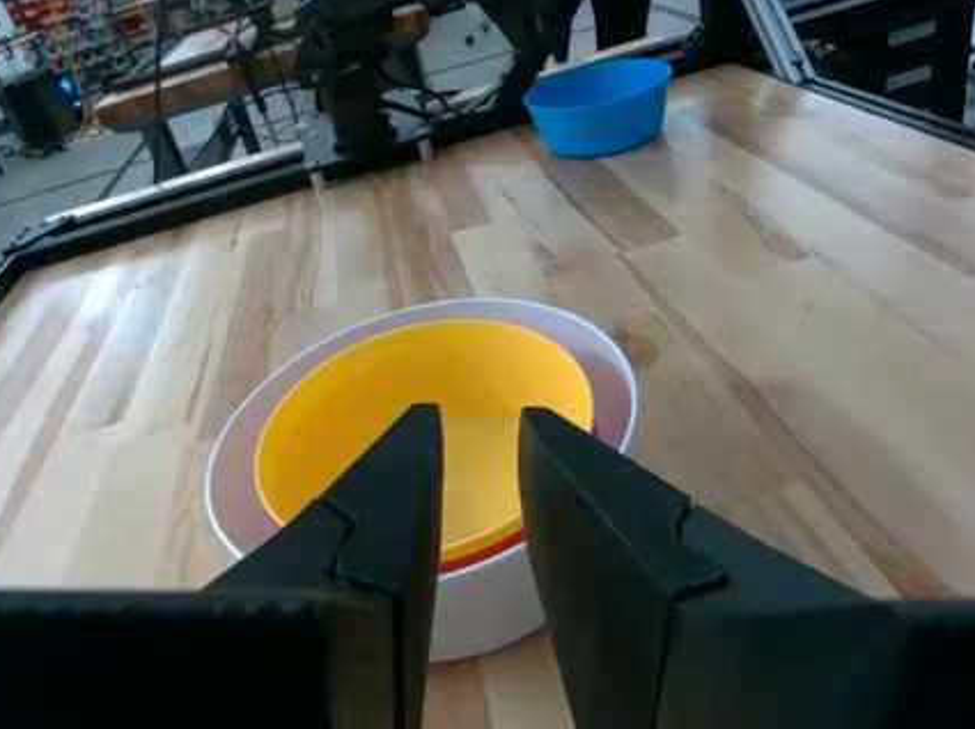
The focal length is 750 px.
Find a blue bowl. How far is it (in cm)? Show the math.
Pixel: (586, 124)
Edge pixels: (535, 125), (666, 93)
Size in pixels = √((666 - 535)² + (125 - 93)²) = 135 px
Physical size ≈ 10.3 cm
Distance from the camera = focal length · physical size / size in pixels = 750 · 10.3 / 135 = 57.2 cm
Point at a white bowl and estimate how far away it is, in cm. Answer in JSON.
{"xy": [489, 613], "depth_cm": 22.8}
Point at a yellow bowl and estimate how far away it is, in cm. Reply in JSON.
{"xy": [473, 365], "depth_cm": 30.6}
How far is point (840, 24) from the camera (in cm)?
67.5
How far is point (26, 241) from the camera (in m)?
0.747
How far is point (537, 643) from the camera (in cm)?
24.2
